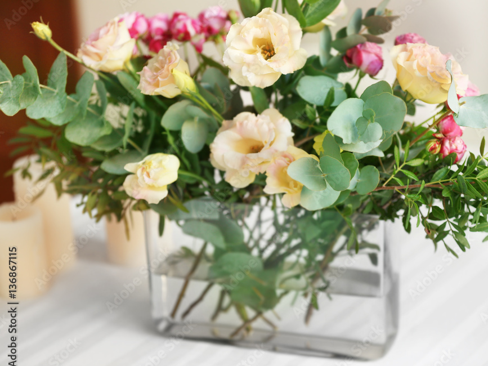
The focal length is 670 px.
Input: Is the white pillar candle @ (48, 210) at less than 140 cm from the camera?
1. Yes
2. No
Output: 1
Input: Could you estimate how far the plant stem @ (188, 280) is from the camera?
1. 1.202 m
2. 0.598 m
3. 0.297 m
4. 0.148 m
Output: 2
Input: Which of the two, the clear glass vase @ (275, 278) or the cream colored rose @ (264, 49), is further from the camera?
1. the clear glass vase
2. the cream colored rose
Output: 1
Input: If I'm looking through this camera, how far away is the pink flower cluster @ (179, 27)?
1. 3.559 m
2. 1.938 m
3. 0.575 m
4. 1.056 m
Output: 3
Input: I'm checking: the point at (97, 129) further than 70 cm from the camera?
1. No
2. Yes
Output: 1
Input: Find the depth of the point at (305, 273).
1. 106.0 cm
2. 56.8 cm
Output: 2
